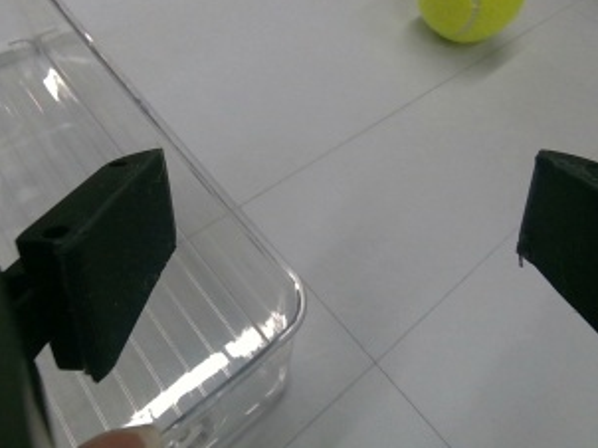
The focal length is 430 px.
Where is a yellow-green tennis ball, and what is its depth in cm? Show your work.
Pixel: (470, 0)
Endpoints: (420, 7), (519, 7)
Apparent size = 519 - 420 = 99 px
True size ≈ 5.8 cm
Depth = focal length * true size / apparent size = 430 * 5.8 / 99 = 25.2 cm
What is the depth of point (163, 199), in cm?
9.6
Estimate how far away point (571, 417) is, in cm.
15.9
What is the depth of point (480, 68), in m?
0.274
